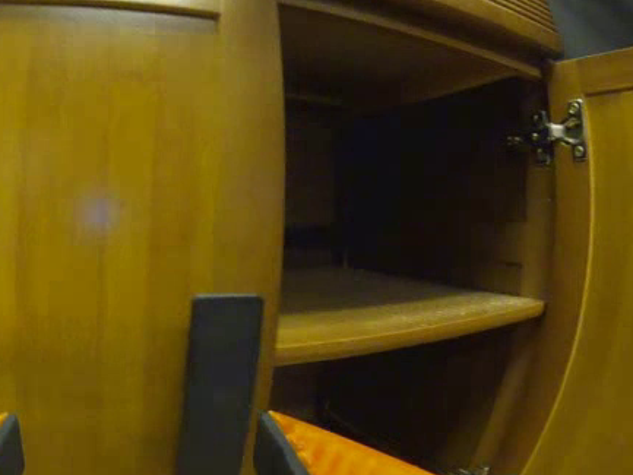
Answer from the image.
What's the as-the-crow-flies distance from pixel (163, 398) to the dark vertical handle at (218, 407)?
Best guess: 39 mm.

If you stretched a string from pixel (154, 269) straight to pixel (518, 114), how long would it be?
That's roughly 359 mm.

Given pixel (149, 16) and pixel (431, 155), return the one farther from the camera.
The more distant is pixel (431, 155).

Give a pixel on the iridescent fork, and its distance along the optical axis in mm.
I can't answer that: there isn't an iridescent fork in the photo.

